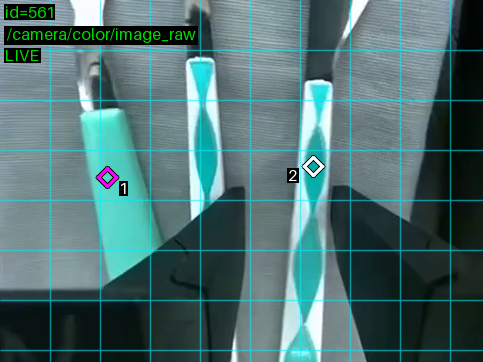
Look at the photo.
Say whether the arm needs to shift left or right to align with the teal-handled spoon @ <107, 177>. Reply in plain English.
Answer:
The side of the gripper that the teal-handled spoon @ <107, 177> is on is the left.
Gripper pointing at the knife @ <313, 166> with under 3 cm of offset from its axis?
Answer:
Yes
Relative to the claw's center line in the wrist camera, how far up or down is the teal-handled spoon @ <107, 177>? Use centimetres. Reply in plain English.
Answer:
In the gripper's frame, the teal-handled spoon @ <107, 177> sits relative to its pointing line, up or down, at 1.0 cm up.
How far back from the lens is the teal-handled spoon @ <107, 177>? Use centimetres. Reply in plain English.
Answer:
The depth at the teal-handled spoon @ <107, 177> is 10.5 cm.
